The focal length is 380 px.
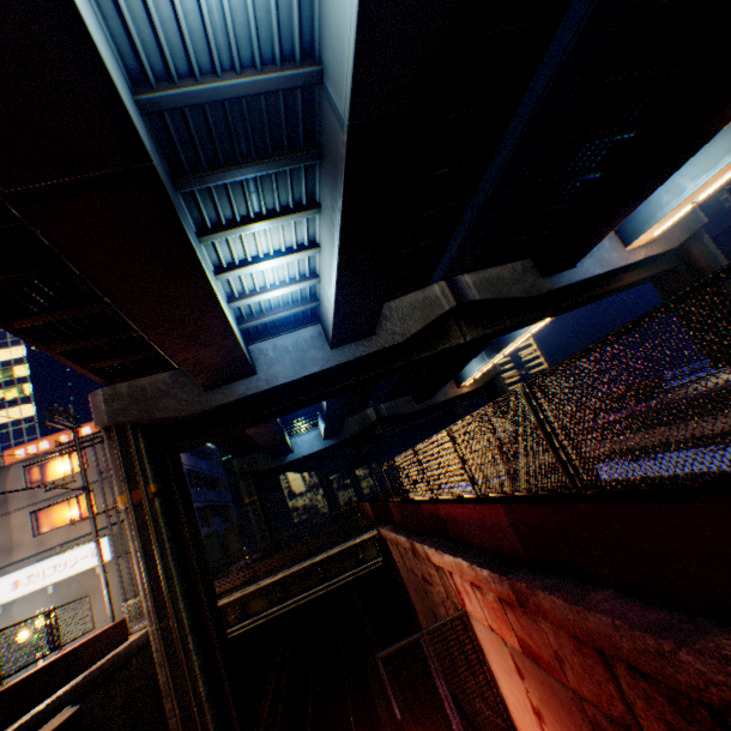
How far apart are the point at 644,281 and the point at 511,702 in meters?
23.4

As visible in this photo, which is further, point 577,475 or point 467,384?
point 467,384

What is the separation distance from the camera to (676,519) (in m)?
2.80

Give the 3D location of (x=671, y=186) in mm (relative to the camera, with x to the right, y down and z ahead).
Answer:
(13784, -8059, 17504)

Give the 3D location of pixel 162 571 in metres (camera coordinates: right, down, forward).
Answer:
(-7.18, 7.26, 13.39)

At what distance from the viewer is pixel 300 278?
13.6 metres

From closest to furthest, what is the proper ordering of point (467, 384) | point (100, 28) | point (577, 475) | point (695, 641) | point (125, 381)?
point (695, 641)
point (577, 475)
point (100, 28)
point (125, 381)
point (467, 384)

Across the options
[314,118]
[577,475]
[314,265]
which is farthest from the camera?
[314,265]

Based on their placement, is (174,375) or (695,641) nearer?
(695,641)

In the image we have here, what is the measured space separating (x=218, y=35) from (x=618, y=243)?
840 inches

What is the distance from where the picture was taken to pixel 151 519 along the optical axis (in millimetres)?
13889

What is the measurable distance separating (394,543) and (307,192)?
12303 mm

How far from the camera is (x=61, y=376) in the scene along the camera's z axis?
53557mm

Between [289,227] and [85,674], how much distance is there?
14.0m

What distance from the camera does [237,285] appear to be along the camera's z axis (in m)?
12.7

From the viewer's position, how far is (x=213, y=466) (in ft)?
128

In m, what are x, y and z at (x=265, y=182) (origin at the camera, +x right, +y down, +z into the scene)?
(-2.44, -4.44, 9.35)

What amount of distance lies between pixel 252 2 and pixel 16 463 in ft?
99.3

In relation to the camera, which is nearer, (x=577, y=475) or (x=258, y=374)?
(x=577, y=475)

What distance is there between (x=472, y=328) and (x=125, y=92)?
16673 mm

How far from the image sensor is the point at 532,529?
15.7 feet

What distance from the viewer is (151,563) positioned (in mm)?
13733

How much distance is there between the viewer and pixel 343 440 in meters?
41.3
